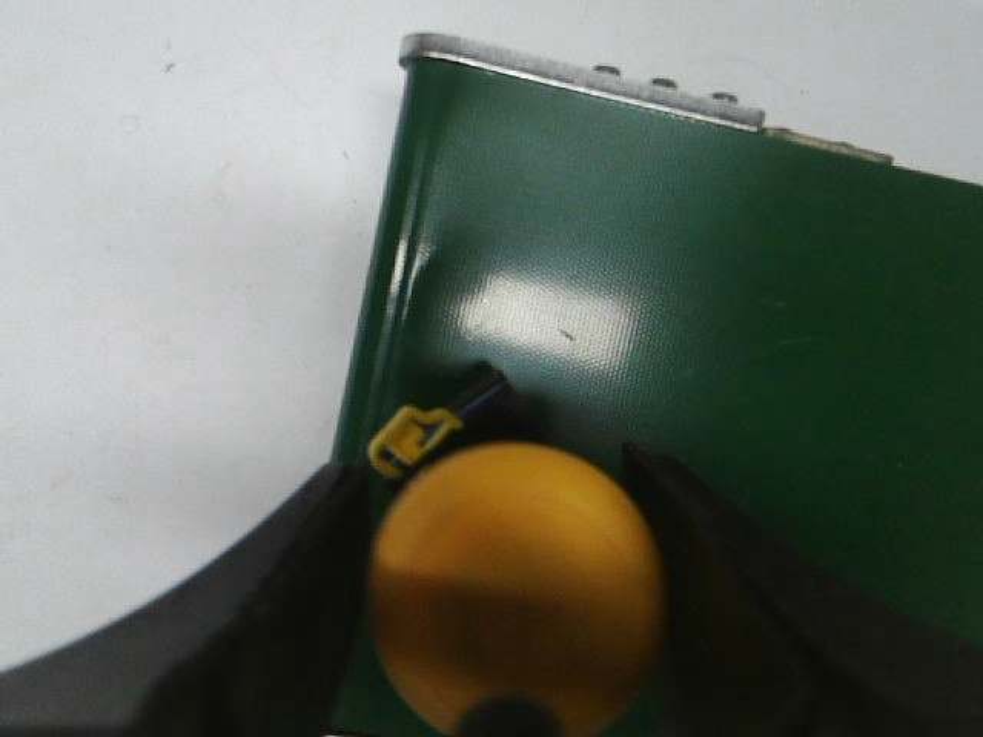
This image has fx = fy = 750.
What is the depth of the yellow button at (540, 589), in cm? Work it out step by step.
Physical size ≈ 4.2 cm
Endpoints: (369, 585), (662, 592)
Size in the image = √((662 − 369)² + (592 − 585)²) = 293 px
Distance from the camera = focal length × physical size ÷ size in the image = 750 × 4.2 ÷ 293 = 10.8 cm
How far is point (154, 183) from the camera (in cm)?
22.4
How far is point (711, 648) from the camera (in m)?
0.09
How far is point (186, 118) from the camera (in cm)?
22.4
